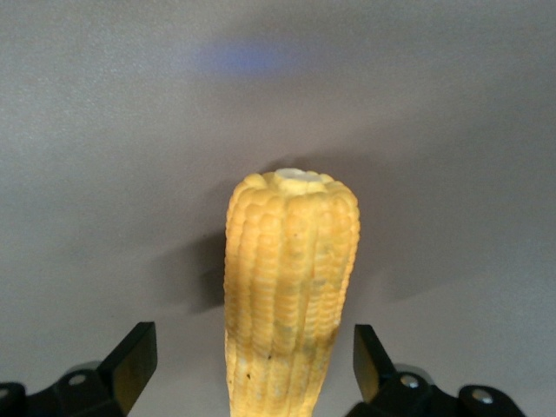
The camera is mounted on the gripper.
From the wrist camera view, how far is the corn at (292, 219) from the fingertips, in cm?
Roughly 7.7cm
